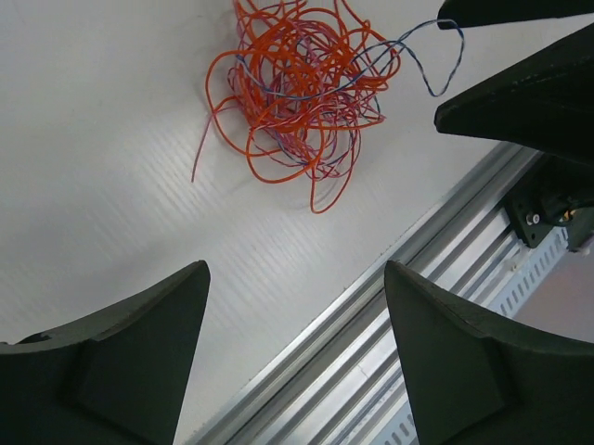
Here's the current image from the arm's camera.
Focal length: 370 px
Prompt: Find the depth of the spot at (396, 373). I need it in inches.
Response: Around 12.8 inches.

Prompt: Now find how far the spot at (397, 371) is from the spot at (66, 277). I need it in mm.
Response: Just about 274 millimetres.

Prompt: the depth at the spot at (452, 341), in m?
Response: The camera is 0.085 metres from the spot at (452, 341).

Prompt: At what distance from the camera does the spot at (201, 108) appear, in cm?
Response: 24.0 centimetres from the camera.

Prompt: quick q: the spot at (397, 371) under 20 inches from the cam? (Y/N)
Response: Y.

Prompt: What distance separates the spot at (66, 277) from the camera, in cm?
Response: Looks like 21.9 centimetres.

